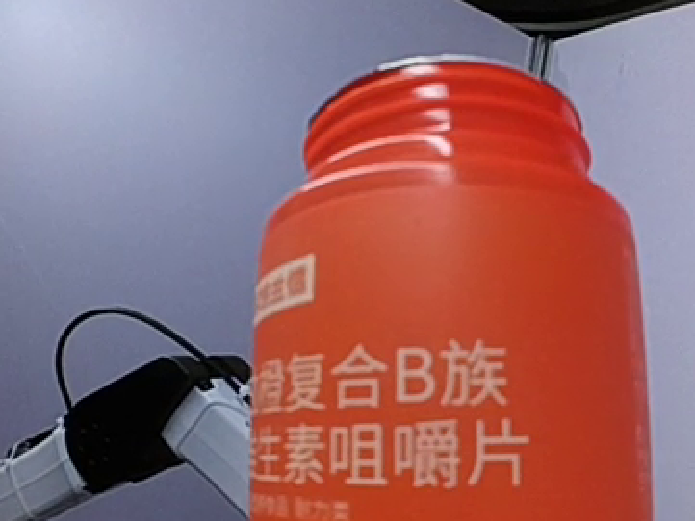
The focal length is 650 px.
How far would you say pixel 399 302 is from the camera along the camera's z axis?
0.065 m

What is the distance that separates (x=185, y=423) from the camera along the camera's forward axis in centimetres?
41.6

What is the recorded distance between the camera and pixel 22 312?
76.1cm

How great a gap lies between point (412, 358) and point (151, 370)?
0.387 meters

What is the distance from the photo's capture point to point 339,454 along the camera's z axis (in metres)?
0.064

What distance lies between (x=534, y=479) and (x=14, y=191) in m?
0.825

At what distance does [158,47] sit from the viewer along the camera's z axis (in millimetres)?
817

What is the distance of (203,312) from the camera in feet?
2.839

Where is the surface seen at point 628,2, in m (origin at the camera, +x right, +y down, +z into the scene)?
(1.471, -1.415, 3.106)

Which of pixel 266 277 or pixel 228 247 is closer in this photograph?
pixel 266 277

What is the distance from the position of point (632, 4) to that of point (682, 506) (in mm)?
3143

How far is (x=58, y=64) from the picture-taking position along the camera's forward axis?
76.2 centimetres

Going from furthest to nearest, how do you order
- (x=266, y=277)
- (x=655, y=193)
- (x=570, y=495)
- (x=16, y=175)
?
(x=655, y=193), (x=16, y=175), (x=266, y=277), (x=570, y=495)

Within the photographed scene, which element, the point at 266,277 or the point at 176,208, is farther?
the point at 176,208

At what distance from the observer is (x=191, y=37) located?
835 millimetres

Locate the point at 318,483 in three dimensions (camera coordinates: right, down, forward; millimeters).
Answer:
(-3, 23, 64)

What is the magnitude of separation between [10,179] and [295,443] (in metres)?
0.806

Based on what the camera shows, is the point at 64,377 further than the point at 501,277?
Yes

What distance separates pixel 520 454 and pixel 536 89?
0.046 meters

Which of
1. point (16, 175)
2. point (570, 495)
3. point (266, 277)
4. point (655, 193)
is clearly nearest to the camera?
point (570, 495)

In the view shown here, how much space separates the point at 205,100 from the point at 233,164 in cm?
9.5

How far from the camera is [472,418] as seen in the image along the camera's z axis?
2.35 inches

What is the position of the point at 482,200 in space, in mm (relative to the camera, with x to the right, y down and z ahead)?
(14, -6, 67)
